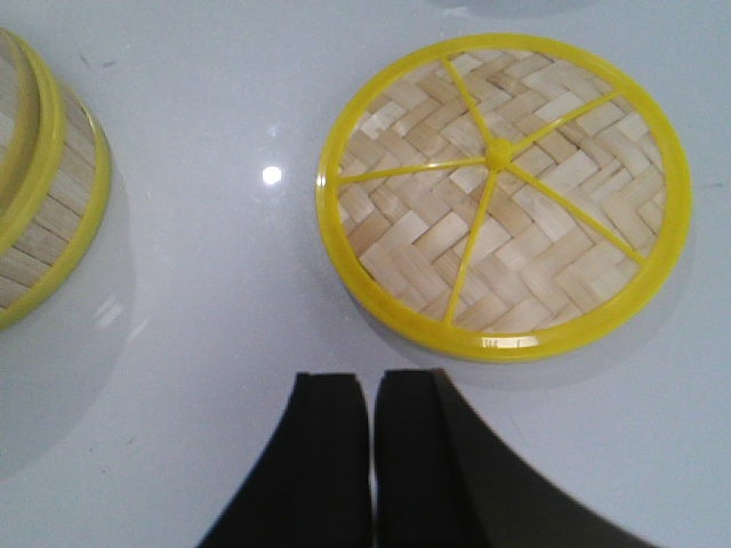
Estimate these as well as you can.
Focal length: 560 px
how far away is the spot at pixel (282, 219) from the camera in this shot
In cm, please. Around 36.9 cm.
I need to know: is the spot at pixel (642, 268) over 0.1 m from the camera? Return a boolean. True
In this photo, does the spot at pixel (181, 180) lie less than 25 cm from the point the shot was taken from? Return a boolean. False
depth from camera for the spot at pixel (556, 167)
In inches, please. Around 12.6 in.
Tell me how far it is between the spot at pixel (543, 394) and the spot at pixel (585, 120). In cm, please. Around 16.1 cm.
